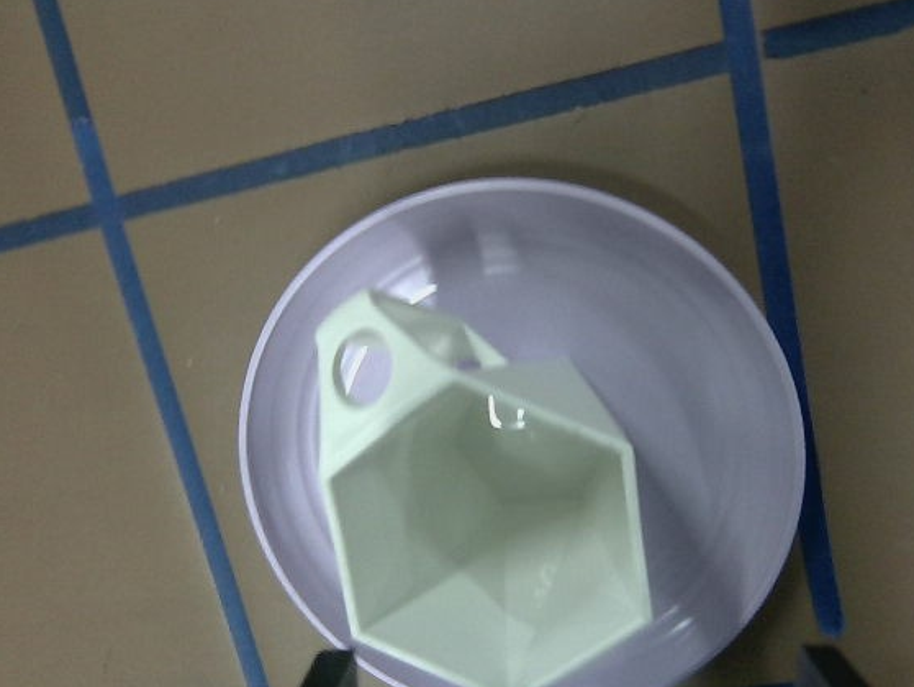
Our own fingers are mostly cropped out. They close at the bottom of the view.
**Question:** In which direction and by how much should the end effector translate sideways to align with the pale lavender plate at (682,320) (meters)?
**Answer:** 0.043 metres to the right

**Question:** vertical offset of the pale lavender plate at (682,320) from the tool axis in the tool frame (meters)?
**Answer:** 0.070 metres up

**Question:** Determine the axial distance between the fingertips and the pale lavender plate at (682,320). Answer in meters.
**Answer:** 0.110 metres

